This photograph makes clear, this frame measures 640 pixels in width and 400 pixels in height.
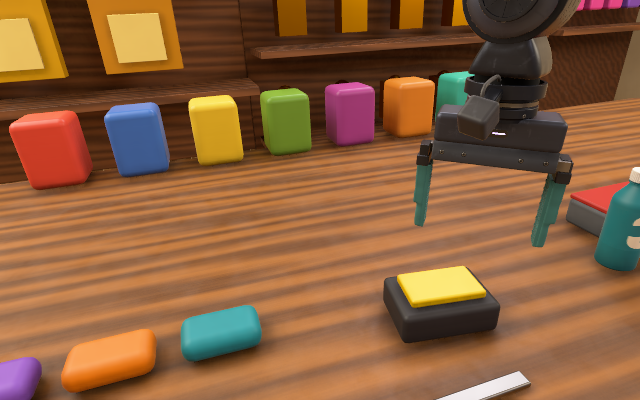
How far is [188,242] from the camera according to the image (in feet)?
2.428

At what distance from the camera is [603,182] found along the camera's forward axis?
90.4 centimetres

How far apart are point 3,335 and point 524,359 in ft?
2.260

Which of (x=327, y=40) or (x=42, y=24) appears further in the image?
(x=327, y=40)

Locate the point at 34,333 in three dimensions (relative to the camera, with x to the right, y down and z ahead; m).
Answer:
(-0.397, 0.186, 0.537)

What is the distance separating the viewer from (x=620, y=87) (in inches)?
117.06

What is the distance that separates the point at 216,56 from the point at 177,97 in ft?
1.311

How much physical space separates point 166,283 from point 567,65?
283.3 centimetres

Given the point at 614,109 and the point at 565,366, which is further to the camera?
the point at 614,109

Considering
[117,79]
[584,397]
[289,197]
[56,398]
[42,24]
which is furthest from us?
[117,79]

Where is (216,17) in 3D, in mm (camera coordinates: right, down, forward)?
(-492, -868, 1836)

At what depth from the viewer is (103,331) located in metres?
0.535

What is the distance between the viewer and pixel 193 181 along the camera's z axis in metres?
1.019

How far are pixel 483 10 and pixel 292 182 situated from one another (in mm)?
712

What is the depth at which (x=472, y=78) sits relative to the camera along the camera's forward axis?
37.8 cm

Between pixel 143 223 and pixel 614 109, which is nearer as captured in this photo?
pixel 143 223

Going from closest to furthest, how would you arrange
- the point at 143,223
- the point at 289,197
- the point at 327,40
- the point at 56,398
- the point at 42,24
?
the point at 56,398, the point at 143,223, the point at 289,197, the point at 42,24, the point at 327,40

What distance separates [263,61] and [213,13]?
1.033 ft

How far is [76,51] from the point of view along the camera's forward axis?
172.1 cm

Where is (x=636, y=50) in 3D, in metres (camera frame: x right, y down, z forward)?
(2.316, -1.094, 2.823)

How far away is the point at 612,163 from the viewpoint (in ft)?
3.305

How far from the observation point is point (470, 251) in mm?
672

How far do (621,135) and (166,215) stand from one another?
1356mm
